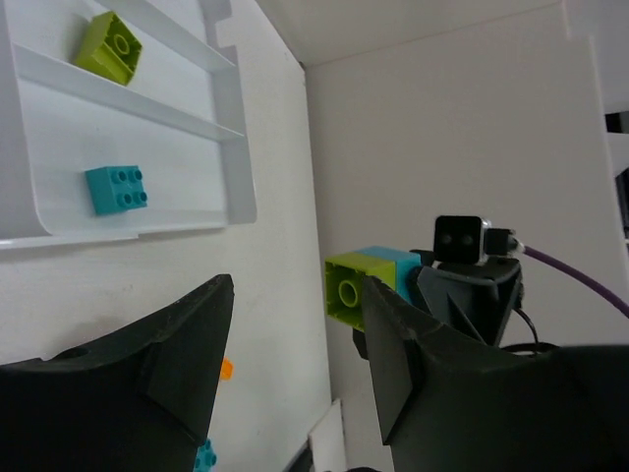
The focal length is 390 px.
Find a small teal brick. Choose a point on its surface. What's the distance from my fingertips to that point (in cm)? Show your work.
Where the fingertips would meet: pixel (301, 283), depth ~ 14.9 cm
Small teal brick: pixel (116, 189), depth ~ 26.3 cm
Ahead = object depth - fingertip depth = 26.3 - 14.9 = 11.4 cm
Right of the fingertips ~ -13.2 cm
Down from the fingertips ~ -5.2 cm
Total distance = sqrt(ahead**2 + right**2 + down**2) = sqrt(11.4**2 + (-13.2)**2 + (-5.2)**2) = 18.2 cm
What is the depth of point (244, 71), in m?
0.533
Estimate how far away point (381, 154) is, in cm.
79.6
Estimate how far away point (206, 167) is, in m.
0.411
